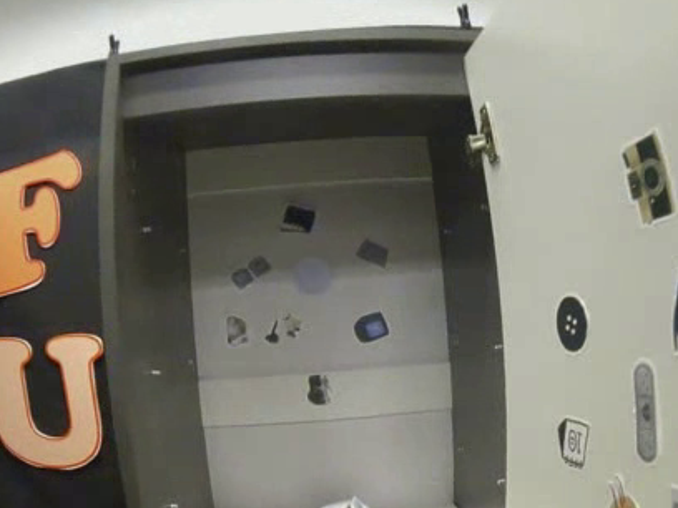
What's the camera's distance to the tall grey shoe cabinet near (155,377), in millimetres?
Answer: 502 millimetres
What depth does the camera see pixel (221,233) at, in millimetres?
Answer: 748 millimetres
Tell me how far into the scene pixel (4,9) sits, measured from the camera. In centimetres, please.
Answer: 108.5 centimetres
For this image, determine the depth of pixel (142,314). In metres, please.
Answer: 0.486 metres
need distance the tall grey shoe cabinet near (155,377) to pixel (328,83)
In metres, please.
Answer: 0.372 metres
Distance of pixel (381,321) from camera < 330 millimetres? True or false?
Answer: False
